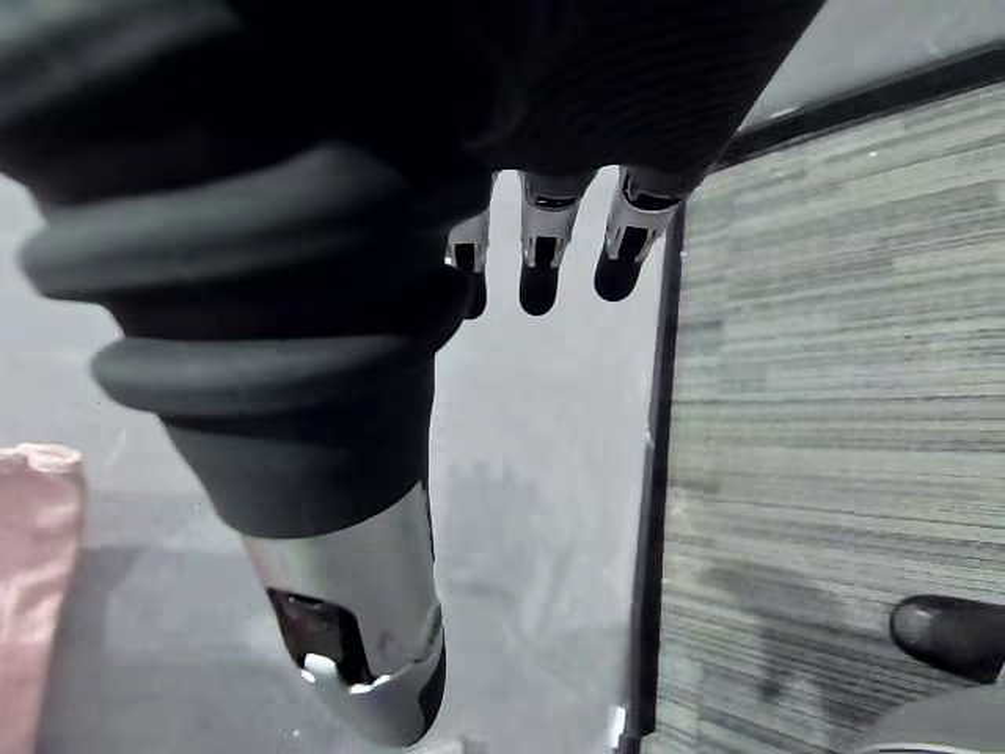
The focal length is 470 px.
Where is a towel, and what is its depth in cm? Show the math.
Position in the image: (33, 550)
Endpoints: (43, 445), (43, 702)
Span in pixels = 702 - 445 = 257 px
Physical span ≈ 11.4 cm
Distance = focal length · physical span / span in pixels = 470 · 11.4 / 257 = 20.8 cm
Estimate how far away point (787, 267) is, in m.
0.647
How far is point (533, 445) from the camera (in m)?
0.473
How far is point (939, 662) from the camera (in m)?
0.436
